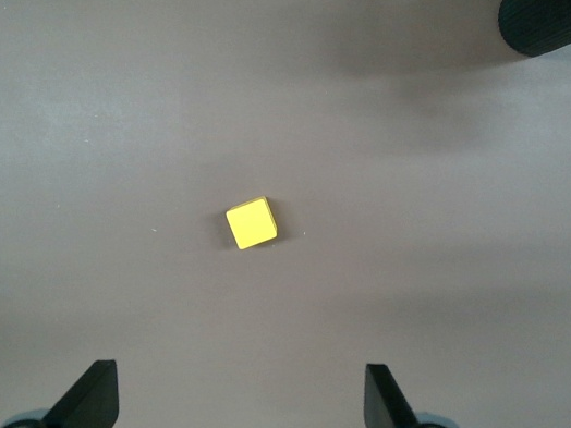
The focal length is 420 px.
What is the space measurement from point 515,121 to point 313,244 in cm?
30.2

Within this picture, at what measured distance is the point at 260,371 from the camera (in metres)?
0.58

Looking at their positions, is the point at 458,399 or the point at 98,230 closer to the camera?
the point at 98,230

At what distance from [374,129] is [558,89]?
0.24 meters

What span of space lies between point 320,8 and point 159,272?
398mm

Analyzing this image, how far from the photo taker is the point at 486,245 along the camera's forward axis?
1.850 ft

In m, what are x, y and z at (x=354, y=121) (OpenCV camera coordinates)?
(0.088, -0.118, 0.540)

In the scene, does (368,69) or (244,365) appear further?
(244,365)

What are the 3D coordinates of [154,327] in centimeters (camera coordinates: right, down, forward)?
(-18.1, 15.6, 57.3)

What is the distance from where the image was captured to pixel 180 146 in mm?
541

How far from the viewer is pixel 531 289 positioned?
57.3 cm

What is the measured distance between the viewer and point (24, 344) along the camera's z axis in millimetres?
573

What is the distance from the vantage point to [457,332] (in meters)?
0.58

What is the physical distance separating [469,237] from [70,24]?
0.58 meters

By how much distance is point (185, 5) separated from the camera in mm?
519

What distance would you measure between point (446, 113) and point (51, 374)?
64.3cm

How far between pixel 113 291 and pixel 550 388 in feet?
2.04

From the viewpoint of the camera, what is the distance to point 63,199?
548 millimetres

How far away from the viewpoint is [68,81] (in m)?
0.53

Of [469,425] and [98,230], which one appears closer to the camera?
[98,230]

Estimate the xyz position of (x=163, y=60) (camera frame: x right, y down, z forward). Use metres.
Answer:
(-0.153, -0.193, 0.527)
